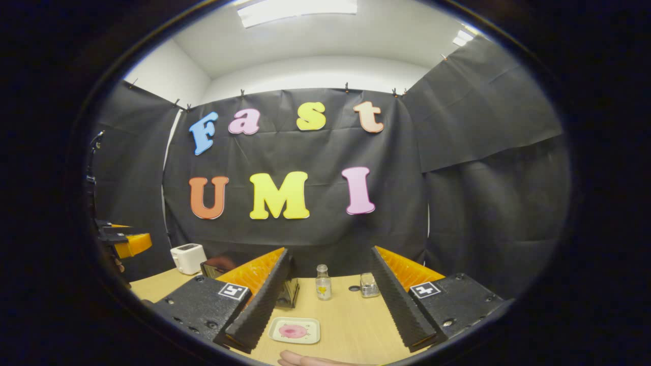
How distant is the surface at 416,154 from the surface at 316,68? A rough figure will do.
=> Around 1233 mm, point to point.
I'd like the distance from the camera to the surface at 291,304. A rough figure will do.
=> I'd say 449 mm.
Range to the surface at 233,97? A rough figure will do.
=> That's 943 mm.
